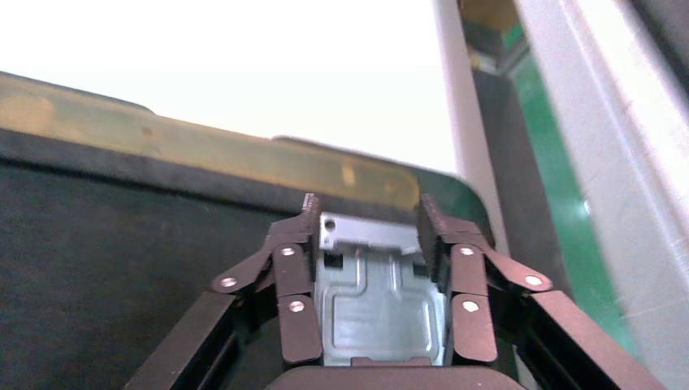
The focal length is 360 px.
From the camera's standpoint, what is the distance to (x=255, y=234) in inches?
9.63

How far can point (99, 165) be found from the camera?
0.22 meters

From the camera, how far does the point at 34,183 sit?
8.18 inches

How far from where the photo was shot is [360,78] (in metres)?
0.42

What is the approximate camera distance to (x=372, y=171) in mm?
309

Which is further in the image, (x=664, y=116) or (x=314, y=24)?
(x=314, y=24)

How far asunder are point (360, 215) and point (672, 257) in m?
0.18

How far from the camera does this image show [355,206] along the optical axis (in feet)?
0.92

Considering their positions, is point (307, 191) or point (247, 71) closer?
point (307, 191)

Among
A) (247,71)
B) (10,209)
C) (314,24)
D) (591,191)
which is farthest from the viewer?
(314,24)

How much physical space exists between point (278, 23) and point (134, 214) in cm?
30.3

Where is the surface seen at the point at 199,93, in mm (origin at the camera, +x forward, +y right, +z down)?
(324, -136, -97)

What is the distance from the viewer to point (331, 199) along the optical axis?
0.27 metres

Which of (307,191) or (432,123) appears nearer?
(307,191)

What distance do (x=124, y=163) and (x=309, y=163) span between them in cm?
12.8

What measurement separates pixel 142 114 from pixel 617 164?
28.8 cm

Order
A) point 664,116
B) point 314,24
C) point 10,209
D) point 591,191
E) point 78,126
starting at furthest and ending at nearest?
point 314,24, point 78,126, point 10,209, point 591,191, point 664,116

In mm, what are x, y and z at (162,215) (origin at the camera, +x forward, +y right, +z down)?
(227, -118, 11)

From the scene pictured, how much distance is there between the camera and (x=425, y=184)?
0.33m

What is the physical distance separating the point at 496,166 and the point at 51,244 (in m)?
0.41

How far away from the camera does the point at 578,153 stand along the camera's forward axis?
0.17 meters

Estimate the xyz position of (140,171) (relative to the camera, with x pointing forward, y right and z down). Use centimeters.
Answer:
(23.0, -13.4, -1.8)

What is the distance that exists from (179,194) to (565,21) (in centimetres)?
25.3
